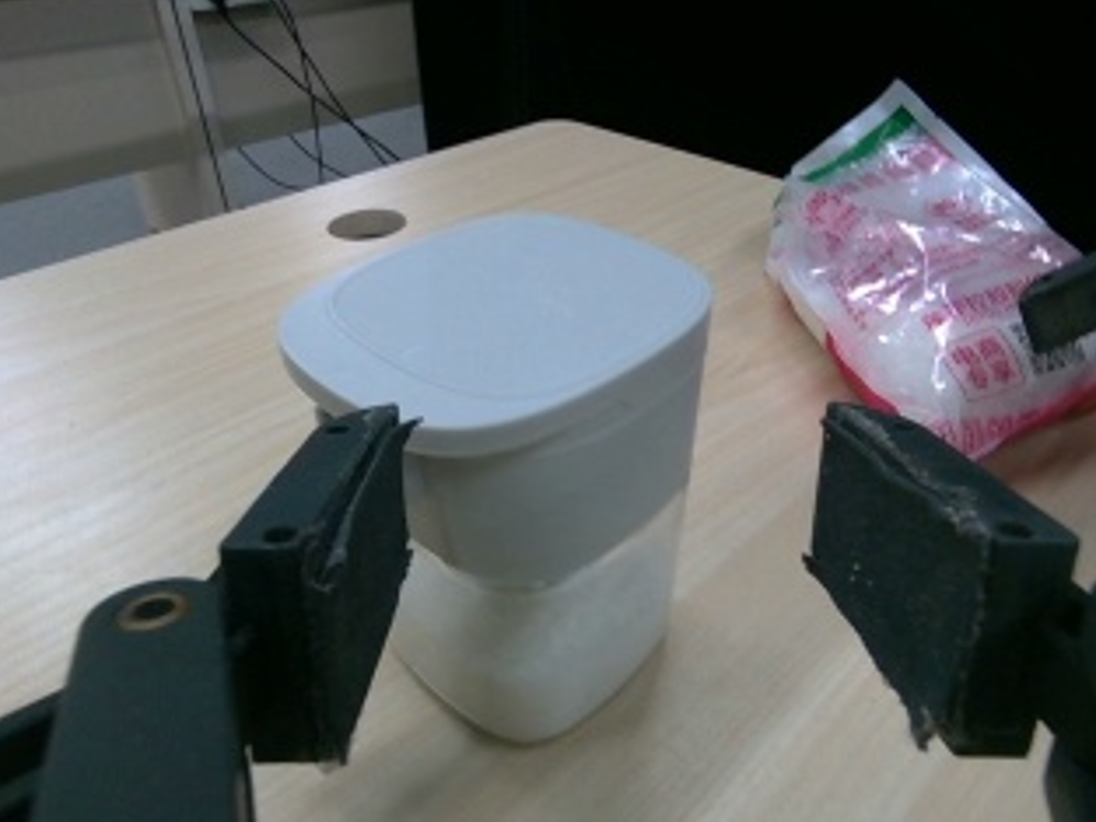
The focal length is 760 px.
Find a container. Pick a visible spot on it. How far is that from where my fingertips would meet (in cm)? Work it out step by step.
Where the fingertips would meet: pixel (618, 453), depth ≈ 11.4 cm
Container: pixel (512, 491), depth ≈ 14.6 cm
Forward = object depth - fingertip depth = 14.6 - 11.4 = 3.2 cm
Right of the fingertips ≈ -1.7 cm
Down from the fingertips ≈ 1.0 cm
Distance = √(forward² + right² + down²) = √(3.2² + (-1.7)² + 1.0²) = 3.8 cm
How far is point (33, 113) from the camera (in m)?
1.366
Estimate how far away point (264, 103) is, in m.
1.617
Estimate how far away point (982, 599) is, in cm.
6.9
